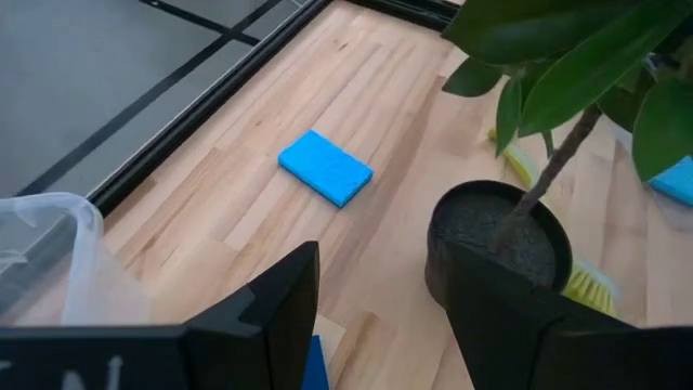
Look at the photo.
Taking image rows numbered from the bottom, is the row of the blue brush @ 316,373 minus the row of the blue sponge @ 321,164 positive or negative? Negative.
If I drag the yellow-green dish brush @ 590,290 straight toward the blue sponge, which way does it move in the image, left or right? Left.
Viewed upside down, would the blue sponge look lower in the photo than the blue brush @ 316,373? Yes.
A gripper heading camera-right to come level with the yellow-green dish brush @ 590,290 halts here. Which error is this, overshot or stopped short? Stopped short.
